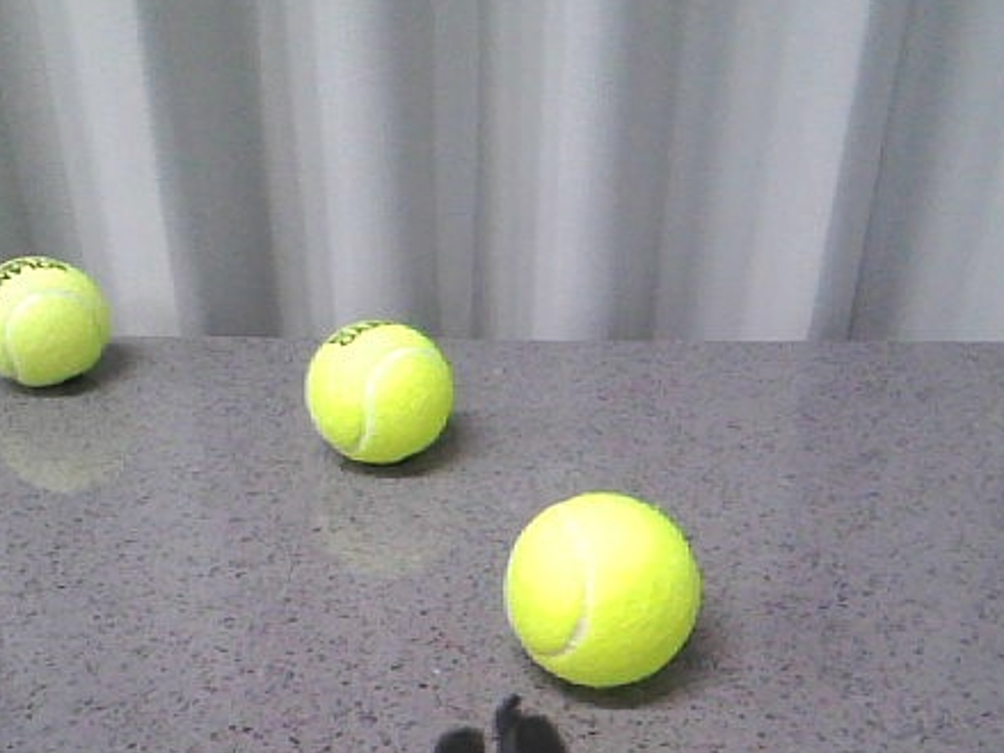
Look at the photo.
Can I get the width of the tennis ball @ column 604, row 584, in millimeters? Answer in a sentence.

The real width of the tennis ball @ column 604, row 584 is roughly 65 mm.

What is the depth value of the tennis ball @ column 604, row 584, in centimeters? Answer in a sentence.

Along the camera's viewing axis, the tennis ball @ column 604, row 584 is 36.3 cm out.

